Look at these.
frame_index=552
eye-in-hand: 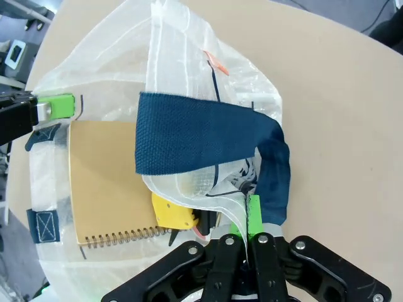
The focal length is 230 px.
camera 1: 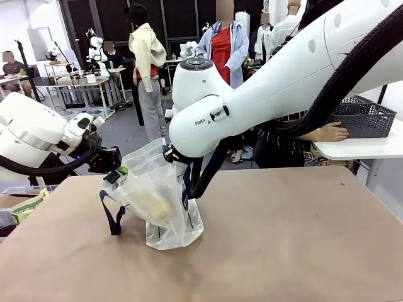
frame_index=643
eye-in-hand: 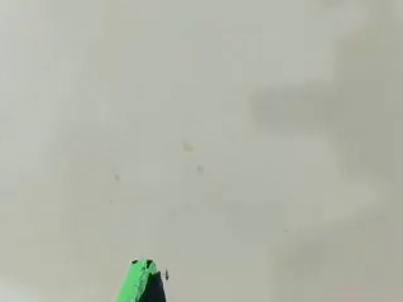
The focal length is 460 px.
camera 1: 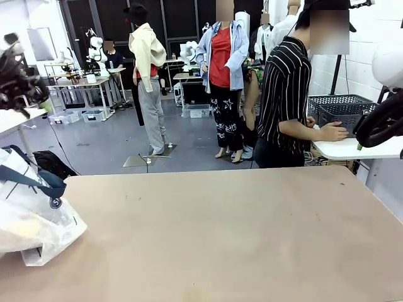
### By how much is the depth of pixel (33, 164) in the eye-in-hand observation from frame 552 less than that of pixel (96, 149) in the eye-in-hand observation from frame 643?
21.4 cm

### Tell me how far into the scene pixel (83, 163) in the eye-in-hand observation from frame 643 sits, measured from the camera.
~41.7 cm

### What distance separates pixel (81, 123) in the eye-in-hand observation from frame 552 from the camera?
~20.3 cm

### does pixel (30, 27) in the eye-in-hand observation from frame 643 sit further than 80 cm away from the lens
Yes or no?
no

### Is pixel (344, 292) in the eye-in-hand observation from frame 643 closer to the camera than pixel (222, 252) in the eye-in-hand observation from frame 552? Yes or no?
no

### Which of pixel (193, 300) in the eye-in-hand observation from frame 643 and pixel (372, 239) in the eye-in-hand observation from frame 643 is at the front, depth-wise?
pixel (372, 239) in the eye-in-hand observation from frame 643

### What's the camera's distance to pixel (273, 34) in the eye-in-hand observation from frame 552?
~31.7 cm

